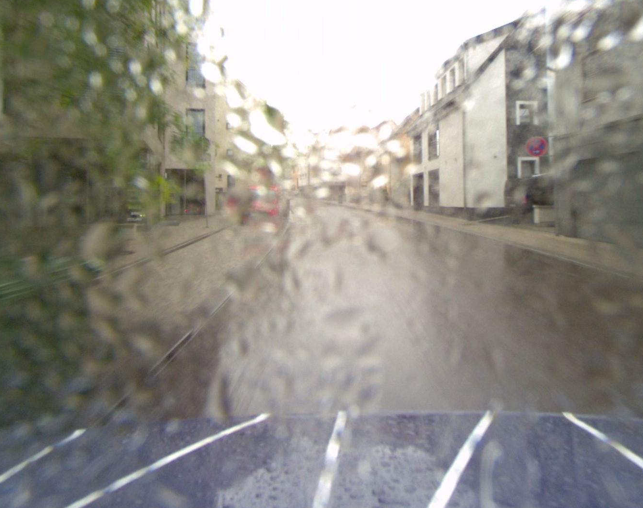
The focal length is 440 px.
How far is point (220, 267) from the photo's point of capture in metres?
9.87

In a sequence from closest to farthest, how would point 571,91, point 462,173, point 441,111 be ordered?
point 571,91
point 462,173
point 441,111

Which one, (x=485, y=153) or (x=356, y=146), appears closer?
(x=485, y=153)

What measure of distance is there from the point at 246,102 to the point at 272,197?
96.8ft

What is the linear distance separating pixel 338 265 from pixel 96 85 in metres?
6.61

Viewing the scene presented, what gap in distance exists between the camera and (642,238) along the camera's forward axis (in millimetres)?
9636

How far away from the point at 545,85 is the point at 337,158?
165ft

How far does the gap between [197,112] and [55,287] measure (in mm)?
22109

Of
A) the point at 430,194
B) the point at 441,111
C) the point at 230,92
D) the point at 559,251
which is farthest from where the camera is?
the point at 230,92

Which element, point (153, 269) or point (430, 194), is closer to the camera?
point (153, 269)

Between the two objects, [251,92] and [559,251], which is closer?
[559,251]

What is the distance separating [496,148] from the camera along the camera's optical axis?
19849 mm

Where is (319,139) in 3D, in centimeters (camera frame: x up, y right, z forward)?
(2043, -21, 7569)

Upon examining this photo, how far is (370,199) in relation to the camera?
45723mm

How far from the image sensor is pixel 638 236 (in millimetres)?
9824

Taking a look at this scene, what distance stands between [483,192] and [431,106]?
9706 mm

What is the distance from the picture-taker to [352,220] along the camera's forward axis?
22.7 meters

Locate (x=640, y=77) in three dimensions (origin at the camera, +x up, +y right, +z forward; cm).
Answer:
(394, 718, 903)

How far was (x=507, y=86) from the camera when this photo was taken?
19.5 metres

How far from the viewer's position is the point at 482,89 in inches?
767

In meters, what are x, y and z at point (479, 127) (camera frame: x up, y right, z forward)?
(5.98, 7.48, 19.73)

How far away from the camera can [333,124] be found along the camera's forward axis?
222 feet

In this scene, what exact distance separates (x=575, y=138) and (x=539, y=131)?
9324 millimetres
